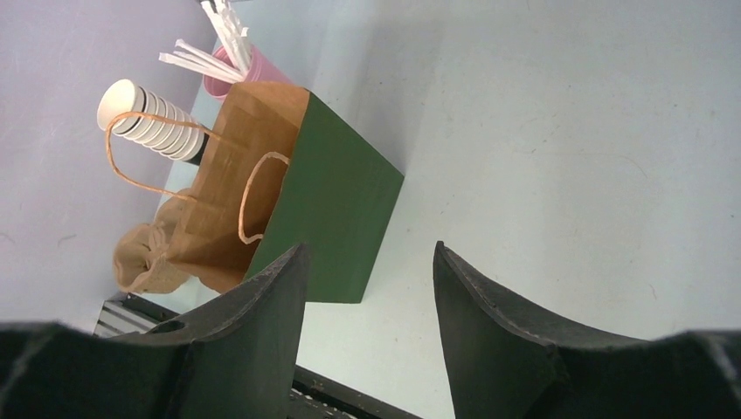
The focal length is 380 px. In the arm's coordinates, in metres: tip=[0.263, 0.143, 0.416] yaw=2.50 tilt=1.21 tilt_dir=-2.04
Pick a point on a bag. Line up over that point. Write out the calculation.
Bag: pixel (332, 205)
Spot straight below the gripper: (492, 300)
Offset right in the image ≈ -0.152 m
Offset up in the image ≈ 0.103 m
Image right, in the arm's axes = (cos(yaw), sin(yaw)) = (cos(2.50), sin(2.50)) = (-0.801, 0.598)
Image up, in the arm's axes = (-sin(yaw), cos(yaw)) = (-0.598, -0.801)
Move = offset right × image right + offset up × image up = -0.152 × (-0.801, 0.598) + 0.103 × (-0.598, -0.801) = (0.060, -0.173) m
Target = tip + move = (0.263, 0.143) + (0.060, -0.173) = (0.323, -0.030) m
Distance to move = √(0.060² + (-0.173)²) = 0.183 m
Lined up to begin with (within 0.02 m)? 0.183 ≥ 0.02, so no
